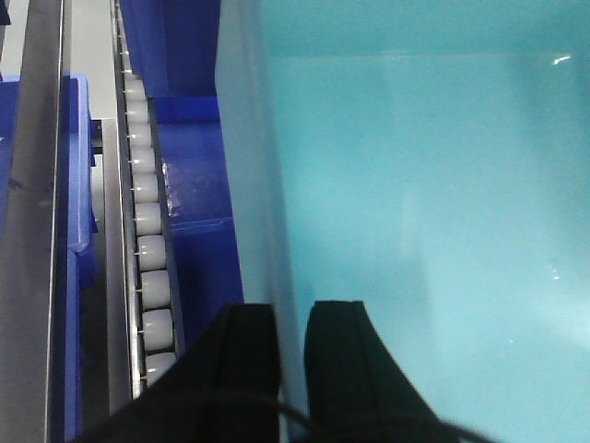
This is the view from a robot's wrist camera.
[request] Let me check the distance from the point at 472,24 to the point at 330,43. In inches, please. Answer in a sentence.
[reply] Between the point at 472,24 and the point at 330,43, the distance is 2.7 in.
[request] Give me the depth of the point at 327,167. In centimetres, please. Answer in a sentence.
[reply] In this image, the depth of the point at 327,167 is roughly 21.3 cm.
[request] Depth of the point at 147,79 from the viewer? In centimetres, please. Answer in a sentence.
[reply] The z-distance from the camera to the point at 147,79 is 47.8 cm.
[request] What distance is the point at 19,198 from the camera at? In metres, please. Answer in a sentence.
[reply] The point at 19,198 has a depth from the camera of 0.370 m.
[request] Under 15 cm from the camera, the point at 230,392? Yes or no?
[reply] yes
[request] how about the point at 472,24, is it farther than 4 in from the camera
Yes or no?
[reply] yes
